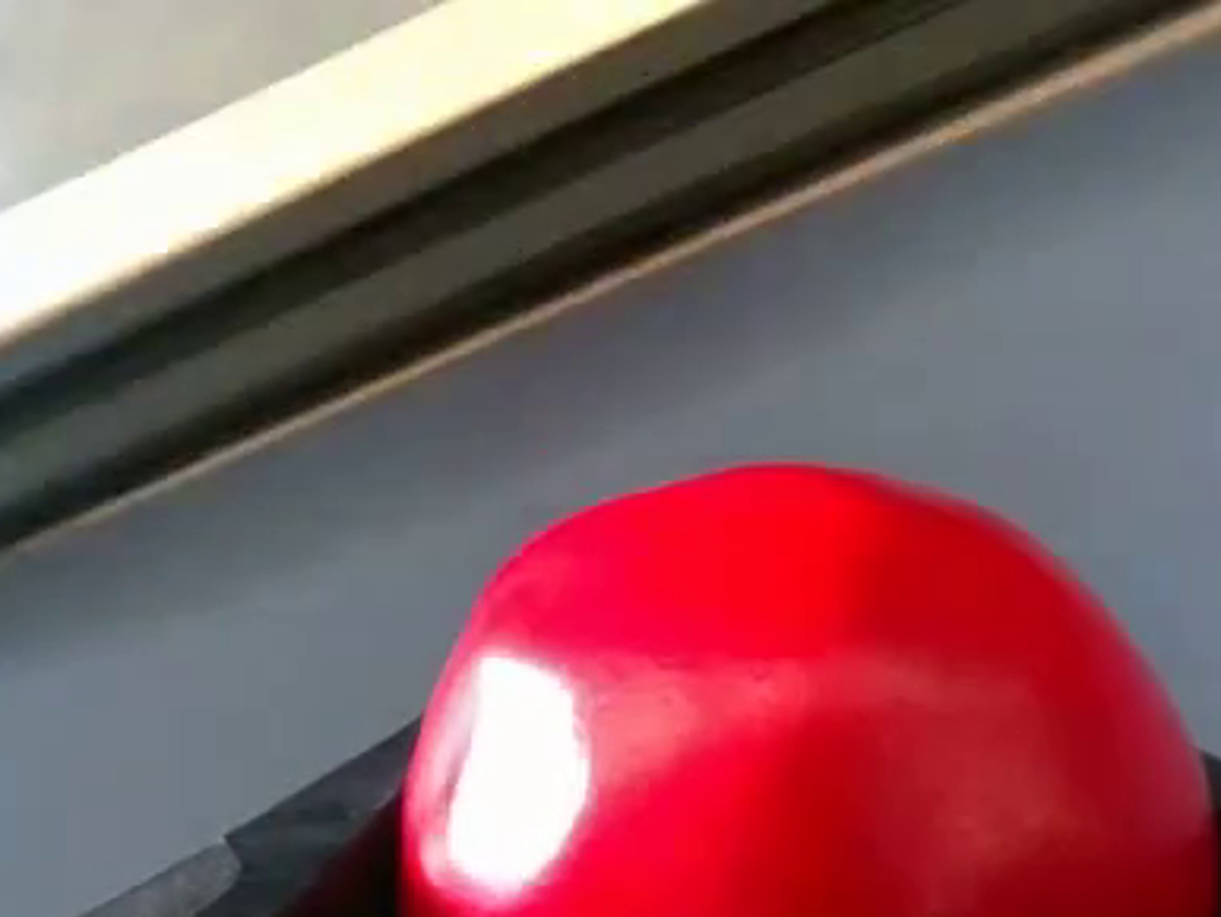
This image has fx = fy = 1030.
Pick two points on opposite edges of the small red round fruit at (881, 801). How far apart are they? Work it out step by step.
True size ≈ 6.0 cm
Edge pixels: (403, 801), (1209, 801)
Size in the image = 1209 − 403 = 806 px
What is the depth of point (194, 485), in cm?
14.5
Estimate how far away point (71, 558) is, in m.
0.146
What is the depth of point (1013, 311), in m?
0.136
